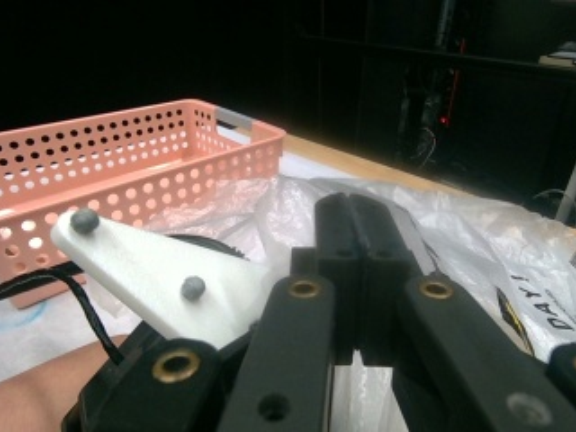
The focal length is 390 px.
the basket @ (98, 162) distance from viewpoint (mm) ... 499
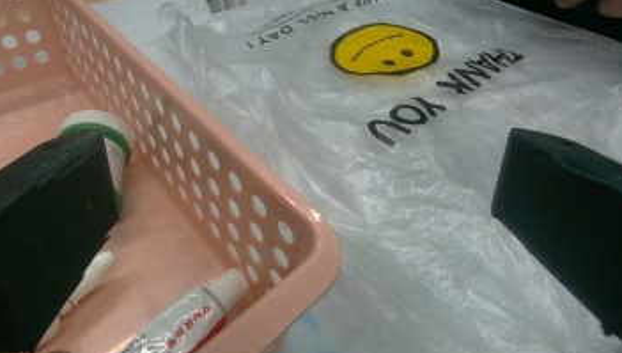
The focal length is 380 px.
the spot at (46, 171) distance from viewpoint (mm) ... 61
